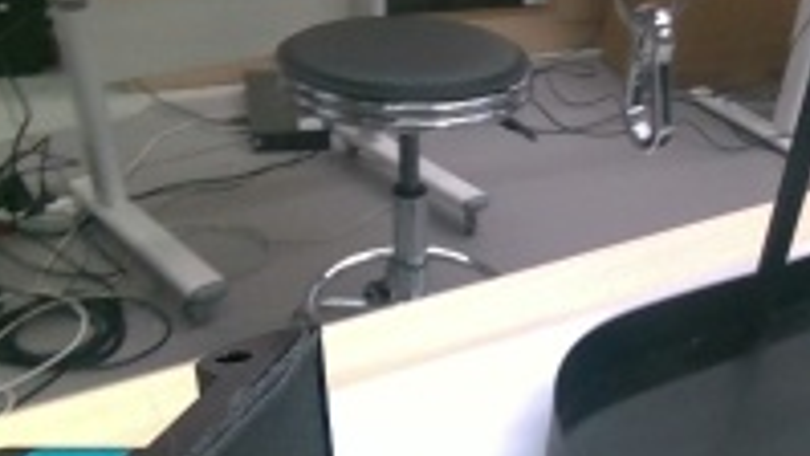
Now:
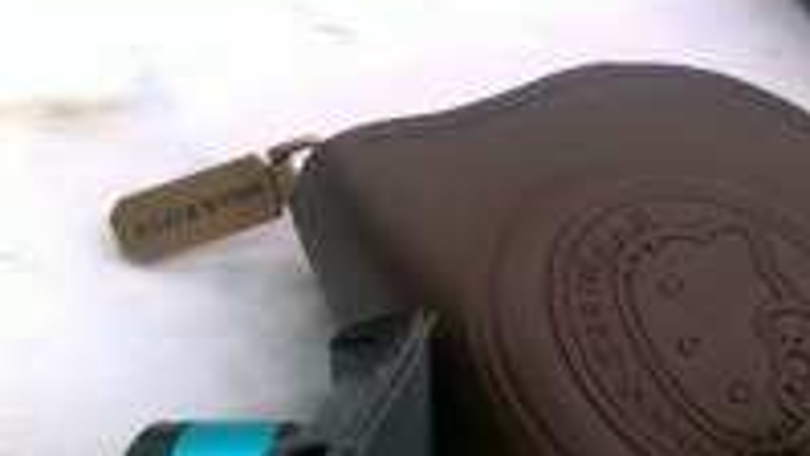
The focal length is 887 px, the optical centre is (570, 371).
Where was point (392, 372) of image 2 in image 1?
on the gripper
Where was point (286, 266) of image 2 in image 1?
out of view
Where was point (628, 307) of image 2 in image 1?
out of view
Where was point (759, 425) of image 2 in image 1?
out of view
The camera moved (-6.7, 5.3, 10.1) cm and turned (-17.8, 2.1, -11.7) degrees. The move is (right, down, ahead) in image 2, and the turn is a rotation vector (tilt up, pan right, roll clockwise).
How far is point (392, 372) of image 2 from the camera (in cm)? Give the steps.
Same point in image 1: it moves with the camera, so can't triangulate
Estimated depth ≈ 8.3 cm
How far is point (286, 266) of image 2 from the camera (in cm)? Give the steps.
Same point in image 1: out of view, so can't triangulate
Estimated depth ≈ 13.5 cm
